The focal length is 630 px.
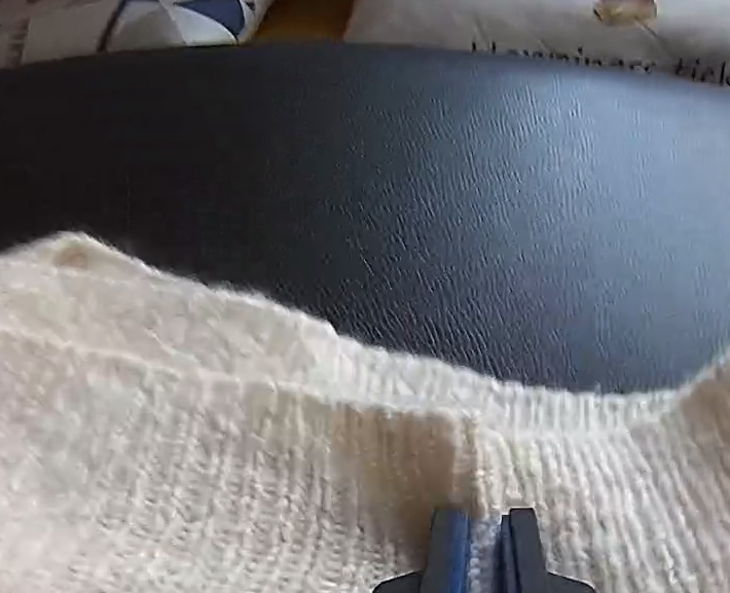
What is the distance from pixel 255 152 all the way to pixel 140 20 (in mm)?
429

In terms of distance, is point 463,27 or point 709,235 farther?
point 463,27

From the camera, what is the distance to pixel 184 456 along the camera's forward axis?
5.81 inches

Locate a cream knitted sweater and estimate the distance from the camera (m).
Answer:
[106, 513], 0.145 m

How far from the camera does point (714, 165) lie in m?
0.217

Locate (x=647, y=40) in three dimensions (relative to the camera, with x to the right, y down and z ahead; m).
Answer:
(0.233, -0.228, 0.477)

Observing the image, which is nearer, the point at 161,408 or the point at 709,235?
the point at 161,408

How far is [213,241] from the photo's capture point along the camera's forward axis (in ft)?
0.683

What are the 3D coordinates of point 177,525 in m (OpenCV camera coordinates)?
(-0.047, 0.053, 0.141)

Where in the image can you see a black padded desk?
[599, 194]

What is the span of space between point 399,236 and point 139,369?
0.090m

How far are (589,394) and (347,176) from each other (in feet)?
0.378

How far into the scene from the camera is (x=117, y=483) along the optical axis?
148 mm

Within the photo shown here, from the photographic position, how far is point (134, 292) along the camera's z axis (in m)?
0.175

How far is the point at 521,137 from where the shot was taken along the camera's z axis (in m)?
0.232

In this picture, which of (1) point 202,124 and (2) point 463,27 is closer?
(1) point 202,124

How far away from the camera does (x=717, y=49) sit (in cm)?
46.4

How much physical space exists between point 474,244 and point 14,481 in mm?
155

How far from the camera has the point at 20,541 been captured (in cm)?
14.2
